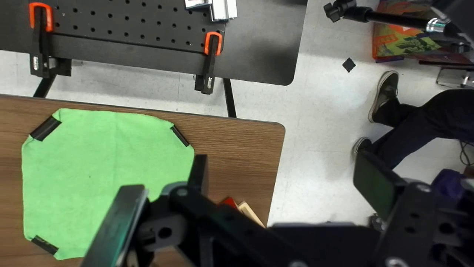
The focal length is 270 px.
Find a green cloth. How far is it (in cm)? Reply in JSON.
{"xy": [99, 163], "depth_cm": 50.2}
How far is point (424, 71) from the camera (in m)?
1.392
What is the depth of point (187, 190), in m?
0.116
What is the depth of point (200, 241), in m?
0.096
